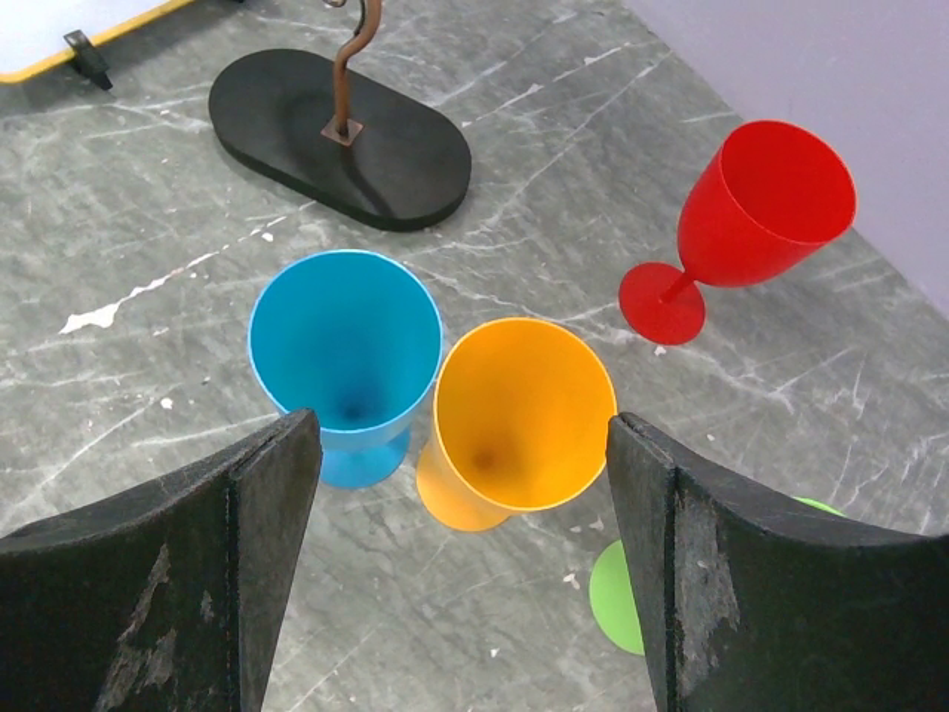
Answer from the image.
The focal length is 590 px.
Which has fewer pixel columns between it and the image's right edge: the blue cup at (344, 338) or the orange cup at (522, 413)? the orange cup
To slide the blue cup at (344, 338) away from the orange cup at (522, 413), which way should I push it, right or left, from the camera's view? left
